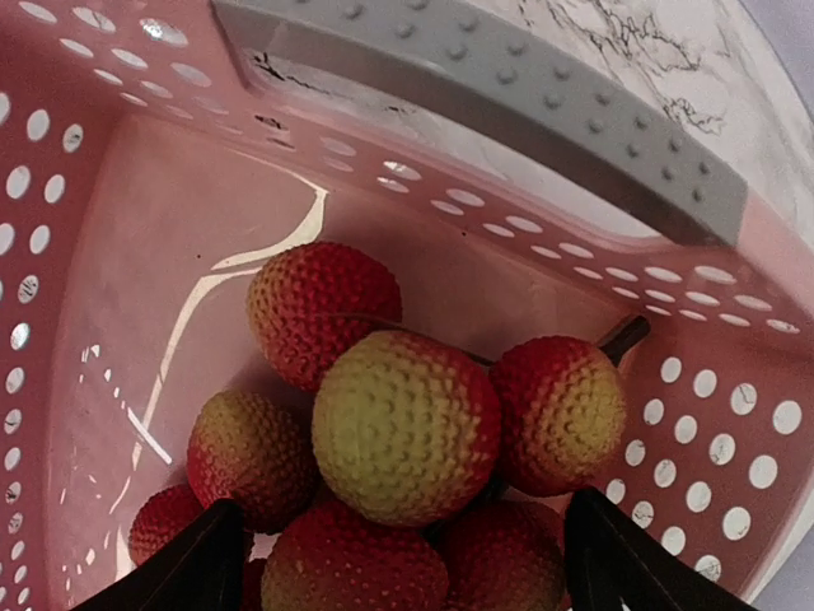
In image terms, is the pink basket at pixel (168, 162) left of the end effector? Yes
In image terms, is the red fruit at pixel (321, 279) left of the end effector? Yes
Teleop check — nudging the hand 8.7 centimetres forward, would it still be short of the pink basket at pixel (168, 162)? No
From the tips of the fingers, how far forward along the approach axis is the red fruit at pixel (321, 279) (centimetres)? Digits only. 2.7
